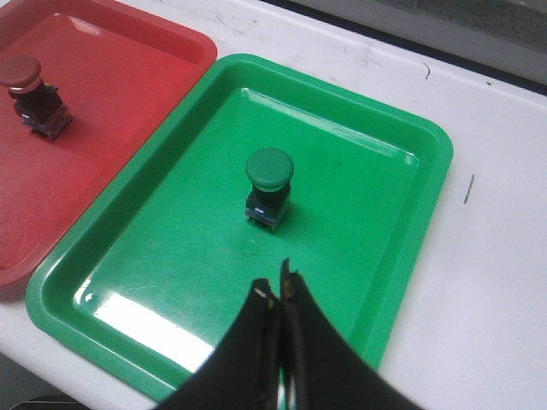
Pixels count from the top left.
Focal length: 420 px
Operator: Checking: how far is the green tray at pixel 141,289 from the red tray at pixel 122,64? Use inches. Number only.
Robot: 10.7
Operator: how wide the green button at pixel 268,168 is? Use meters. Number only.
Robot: 0.036
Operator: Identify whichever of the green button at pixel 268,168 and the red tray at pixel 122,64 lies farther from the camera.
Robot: red tray
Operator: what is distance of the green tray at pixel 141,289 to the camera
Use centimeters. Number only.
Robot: 34.6
